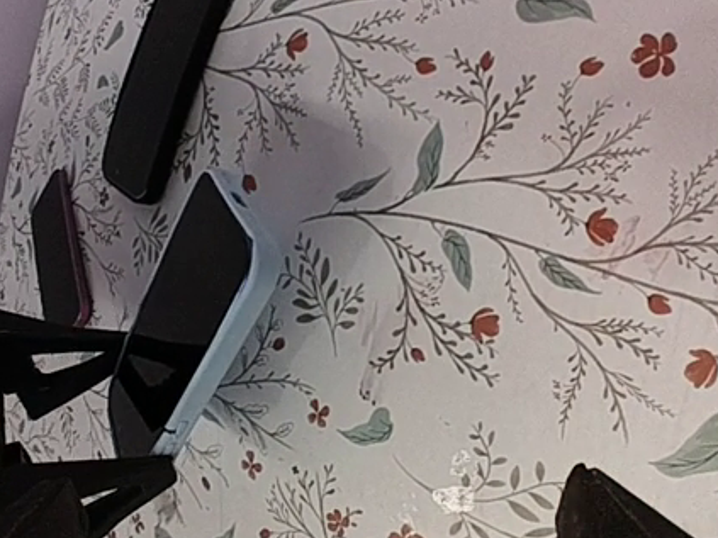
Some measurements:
Operator: how far between the surface at (163, 445) and the surface at (168, 89)
Report lengths in meters. Digits only.
Robot: 0.207
Operator: Which has the lower depth value, the surface at (642, 392) or the surface at (163, 445)?
Robot: surface at (642, 392)
Operator: Are the camera and the surface at (168, 89) separated by more than 0.68 m?
Robot: no
Operator: Which has the larger distance to the camera, the surface at (708, 150) or the surface at (454, 426)?
Robot: surface at (454, 426)
Operator: Work out how far the surface at (97, 131) is from the camera's viewpoint. Report lengths in meters. Digits only.
Robot: 0.403
Operator: Find the depth of the surface at (279, 219). Report lengths in meters. Digits only.
Robot: 0.270
